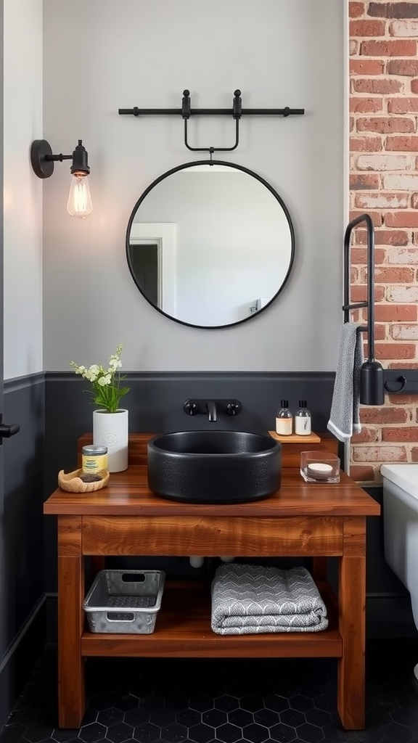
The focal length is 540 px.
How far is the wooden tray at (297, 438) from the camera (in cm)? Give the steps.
Edge pixels: (271, 437), (320, 438)
Physical size ≈ 17.8 cm
Apparent size = √((320 - 271)² + (438 - 437)²) = 49 px
Depth = focal length · physical size / apparent size = 540 · 17.8 / 49 = 196.2 cm
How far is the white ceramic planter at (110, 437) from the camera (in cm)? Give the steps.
Edge pixels: (111, 412), (111, 473)
Physical size ≈ 21.6 cm
Apparent size = 473 - 412 = 61 px
Depth = focal length · physical size / apparent size = 540 · 21.6 / 61 = 191.2 cm
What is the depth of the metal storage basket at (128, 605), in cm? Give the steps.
Edge pixels: (83, 602), (161, 602)
Physical size ≈ 26.5 cm
Apparent size = 161 - 83 = 78 px
Depth = focal length · physical size / apparent size = 540 · 26.5 / 78 = 183.5 cm
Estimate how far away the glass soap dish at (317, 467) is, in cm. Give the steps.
Edge pixels: (300, 467), (340, 467)
Physical size ≈ 13.6 cm
Apparent size = 340 - 300 = 40 px
Depth = focal length · physical size / apparent size = 540 · 13.6 / 40 = 183.6 cm
